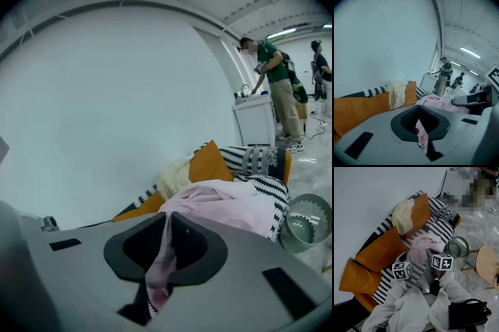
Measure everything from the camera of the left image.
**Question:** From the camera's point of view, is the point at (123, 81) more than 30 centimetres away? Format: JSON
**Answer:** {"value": true}

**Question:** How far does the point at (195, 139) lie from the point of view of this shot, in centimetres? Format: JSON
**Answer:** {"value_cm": 83.4}

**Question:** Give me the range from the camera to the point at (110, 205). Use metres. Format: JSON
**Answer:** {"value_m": 0.580}

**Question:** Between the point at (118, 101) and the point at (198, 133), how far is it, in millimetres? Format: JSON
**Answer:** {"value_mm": 681}

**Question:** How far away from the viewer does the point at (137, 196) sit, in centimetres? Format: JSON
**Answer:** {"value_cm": 66.0}

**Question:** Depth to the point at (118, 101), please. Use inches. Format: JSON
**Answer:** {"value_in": 20.8}

